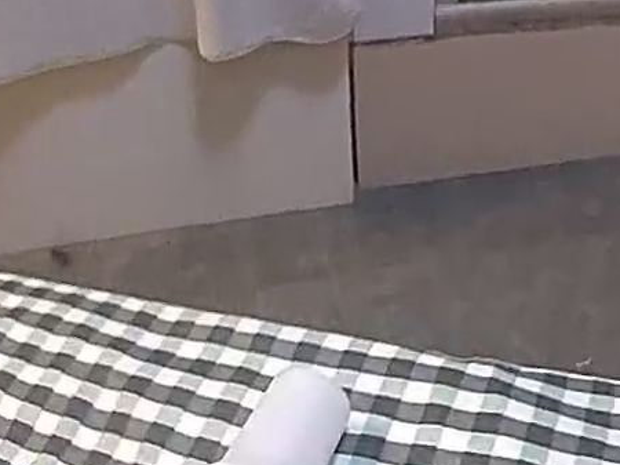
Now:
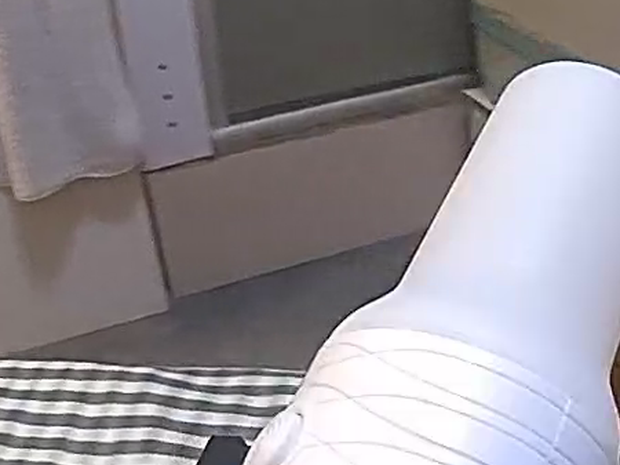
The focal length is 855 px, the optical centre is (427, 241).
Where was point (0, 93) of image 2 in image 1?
out of view
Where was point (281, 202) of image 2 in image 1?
[499, 99]
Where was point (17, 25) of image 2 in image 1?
out of view
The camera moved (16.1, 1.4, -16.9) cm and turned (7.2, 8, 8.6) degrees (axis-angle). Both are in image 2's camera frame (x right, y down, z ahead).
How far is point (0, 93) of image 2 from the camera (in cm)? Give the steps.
Same point in image 1: out of view, so can't triangulate
Depth by eye ~ 108.1 cm
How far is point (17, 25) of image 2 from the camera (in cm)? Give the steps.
Same point in image 1: out of view, so can't triangulate
Depth by eye ~ 104.8 cm
